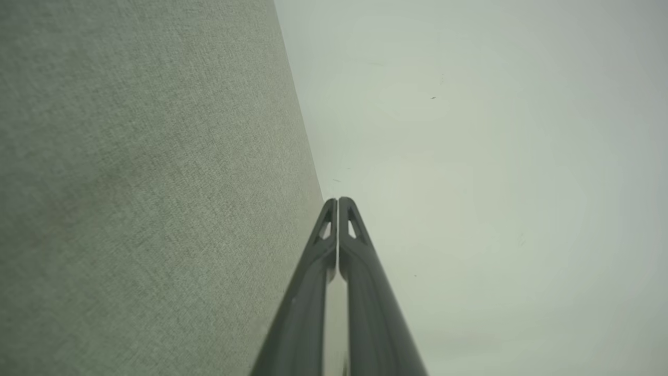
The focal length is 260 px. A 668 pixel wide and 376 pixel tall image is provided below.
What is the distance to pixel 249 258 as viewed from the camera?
24.0cm

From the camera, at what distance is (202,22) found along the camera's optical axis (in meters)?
0.20

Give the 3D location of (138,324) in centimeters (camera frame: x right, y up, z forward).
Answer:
(-11.2, -7.1, 13.8)

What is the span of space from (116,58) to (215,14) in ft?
0.42

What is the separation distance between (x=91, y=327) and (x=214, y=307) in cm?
8.3

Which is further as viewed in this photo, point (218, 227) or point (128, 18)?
point (218, 227)

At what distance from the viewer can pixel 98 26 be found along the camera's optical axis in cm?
12.4

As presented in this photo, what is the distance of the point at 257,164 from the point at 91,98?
0.515 feet

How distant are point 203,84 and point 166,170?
0.08m

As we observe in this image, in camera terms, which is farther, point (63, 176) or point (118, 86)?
point (118, 86)

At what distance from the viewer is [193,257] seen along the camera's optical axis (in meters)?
0.18

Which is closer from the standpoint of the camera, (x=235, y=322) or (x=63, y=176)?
(x=63, y=176)

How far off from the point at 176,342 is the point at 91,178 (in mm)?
113

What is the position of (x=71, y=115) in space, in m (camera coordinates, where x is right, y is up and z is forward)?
(-0.124, 0.040, 0.111)

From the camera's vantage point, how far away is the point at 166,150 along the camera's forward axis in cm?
15.9

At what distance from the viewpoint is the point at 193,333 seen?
0.561 ft

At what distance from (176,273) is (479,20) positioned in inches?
21.47

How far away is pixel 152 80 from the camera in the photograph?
0.500ft

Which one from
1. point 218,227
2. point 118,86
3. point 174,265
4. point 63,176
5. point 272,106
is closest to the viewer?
point 63,176

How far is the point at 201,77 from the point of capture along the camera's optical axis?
0.20m

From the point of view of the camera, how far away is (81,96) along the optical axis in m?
0.12

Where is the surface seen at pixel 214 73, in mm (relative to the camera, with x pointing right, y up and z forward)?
(-104, 109, 212)

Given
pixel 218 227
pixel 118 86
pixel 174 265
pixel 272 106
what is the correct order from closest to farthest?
pixel 118 86, pixel 174 265, pixel 218 227, pixel 272 106
